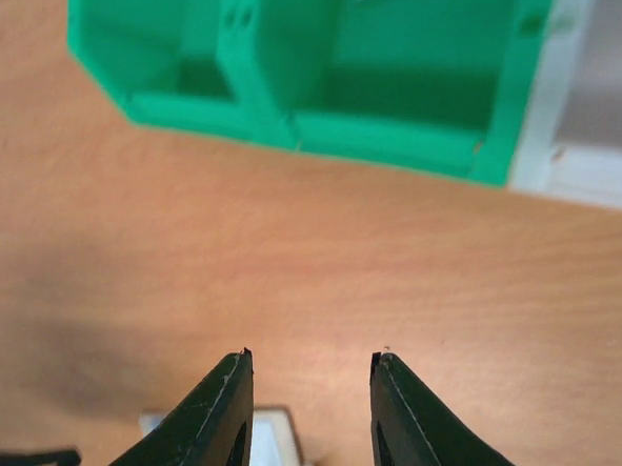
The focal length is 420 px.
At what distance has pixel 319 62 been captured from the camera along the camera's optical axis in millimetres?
229

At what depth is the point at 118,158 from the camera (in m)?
0.338

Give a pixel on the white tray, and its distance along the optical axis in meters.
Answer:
[596,136], 0.191 meters

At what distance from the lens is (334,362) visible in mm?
275

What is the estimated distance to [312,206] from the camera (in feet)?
0.870

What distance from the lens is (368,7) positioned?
22.6cm

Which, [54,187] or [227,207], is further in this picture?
[54,187]

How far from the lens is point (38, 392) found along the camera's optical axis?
0.446 m

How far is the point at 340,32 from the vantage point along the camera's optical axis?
0.235 m

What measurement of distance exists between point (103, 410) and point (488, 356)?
0.359 metres

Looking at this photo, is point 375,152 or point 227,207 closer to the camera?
point 375,152

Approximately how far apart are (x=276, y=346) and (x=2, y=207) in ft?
1.126

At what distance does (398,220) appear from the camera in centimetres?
24.1

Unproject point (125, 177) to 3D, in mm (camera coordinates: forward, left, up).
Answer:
(337, 152, 46)

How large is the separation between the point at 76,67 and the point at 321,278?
0.278 m

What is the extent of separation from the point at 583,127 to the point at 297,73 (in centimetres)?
14.1

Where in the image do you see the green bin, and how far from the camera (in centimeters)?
[322, 73], 23.5 centimeters

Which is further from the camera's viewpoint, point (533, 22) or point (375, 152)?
point (375, 152)

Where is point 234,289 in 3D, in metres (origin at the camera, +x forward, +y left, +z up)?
(0.303, 0.056, -0.041)
